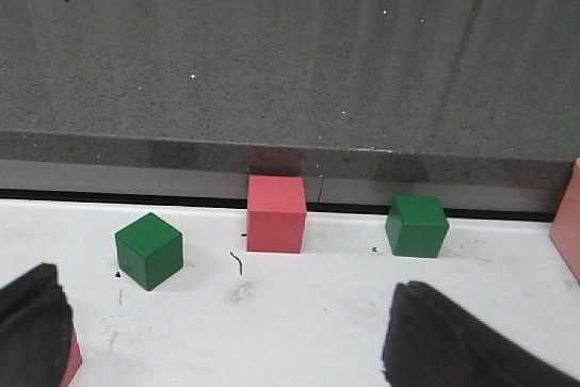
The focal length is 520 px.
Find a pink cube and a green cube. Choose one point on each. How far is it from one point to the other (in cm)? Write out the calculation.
Pink cube: pixel (277, 210), depth: about 53.4 cm
Green cube: pixel (147, 244), depth: about 50.5 cm
Difference across the image: about 13.2 cm
Depth difference = 53.4 - 50.5 = 2.9 cm
Total distance = sqrt(difference across the image^2 + depth difference^2) = sqrt(13.2^2 + 2.9^2) = 13.5 cm
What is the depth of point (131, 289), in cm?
52.3
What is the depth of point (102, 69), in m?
0.68
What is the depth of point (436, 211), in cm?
56.2
